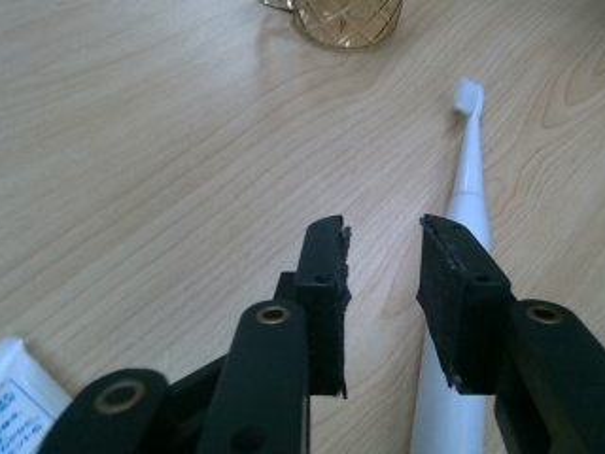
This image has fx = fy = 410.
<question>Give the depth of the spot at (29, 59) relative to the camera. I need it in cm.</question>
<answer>That's 25.2 centimeters.</answer>
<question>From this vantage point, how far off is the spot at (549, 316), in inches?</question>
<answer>It's about 2.7 inches away.</answer>
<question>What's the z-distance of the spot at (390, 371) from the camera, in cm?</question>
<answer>Estimated at 16.8 centimeters.</answer>
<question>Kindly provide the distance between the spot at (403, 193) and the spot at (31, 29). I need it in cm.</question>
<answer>About 24.6 centimeters, straight-line.</answer>
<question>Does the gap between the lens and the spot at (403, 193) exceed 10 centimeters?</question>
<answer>Yes</answer>
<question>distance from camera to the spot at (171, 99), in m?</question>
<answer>I'd estimate 0.238 meters.</answer>
